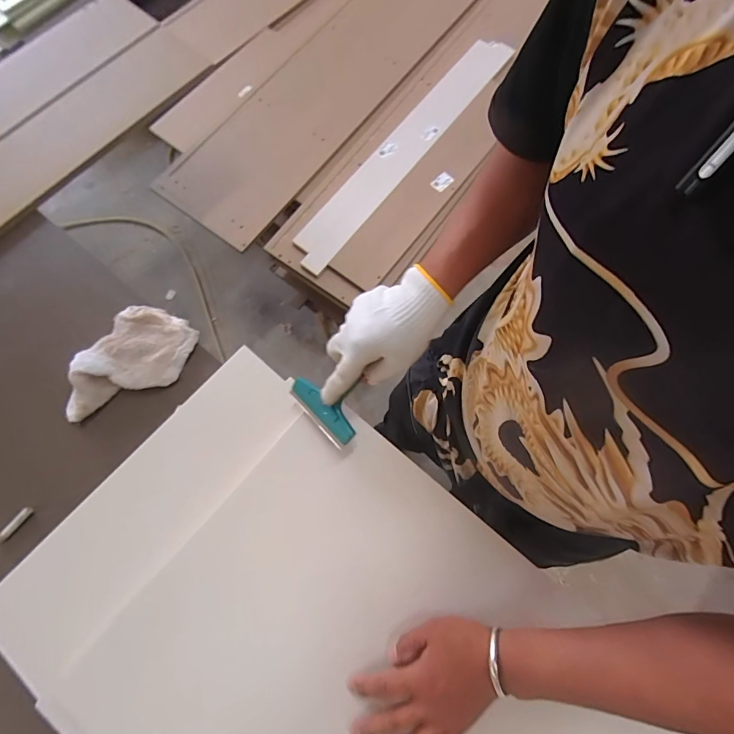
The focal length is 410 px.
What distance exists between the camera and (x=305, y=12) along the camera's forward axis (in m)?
1.632

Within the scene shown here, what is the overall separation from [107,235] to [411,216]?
107.5 cm

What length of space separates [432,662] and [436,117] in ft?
4.264

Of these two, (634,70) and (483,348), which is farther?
(483,348)

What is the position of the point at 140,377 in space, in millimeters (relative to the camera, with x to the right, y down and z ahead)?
(-381, 17, 698)

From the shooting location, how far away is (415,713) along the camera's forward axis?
40.7 centimetres

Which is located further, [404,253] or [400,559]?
[404,253]

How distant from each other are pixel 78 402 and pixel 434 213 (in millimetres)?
936

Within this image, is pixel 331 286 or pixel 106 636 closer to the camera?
pixel 106 636

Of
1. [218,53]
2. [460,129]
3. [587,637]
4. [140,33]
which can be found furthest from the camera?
[218,53]

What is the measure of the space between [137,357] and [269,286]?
2.599 feet

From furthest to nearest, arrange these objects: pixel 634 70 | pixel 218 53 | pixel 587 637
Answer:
pixel 218 53
pixel 587 637
pixel 634 70

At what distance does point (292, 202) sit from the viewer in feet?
3.839

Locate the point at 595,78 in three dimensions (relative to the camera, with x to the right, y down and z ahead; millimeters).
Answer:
(124, -157, 225)

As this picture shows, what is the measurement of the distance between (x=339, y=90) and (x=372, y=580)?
132.3cm

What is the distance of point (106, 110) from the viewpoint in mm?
864

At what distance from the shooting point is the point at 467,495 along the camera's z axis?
1.941 ft

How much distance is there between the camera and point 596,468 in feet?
0.994

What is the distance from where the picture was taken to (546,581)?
0.443m

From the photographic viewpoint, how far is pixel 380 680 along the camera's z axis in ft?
1.385

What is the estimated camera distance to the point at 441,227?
112.8 cm

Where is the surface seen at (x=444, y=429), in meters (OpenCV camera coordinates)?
(0.106, 0.086, 0.566)

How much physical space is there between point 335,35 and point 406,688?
5.478ft
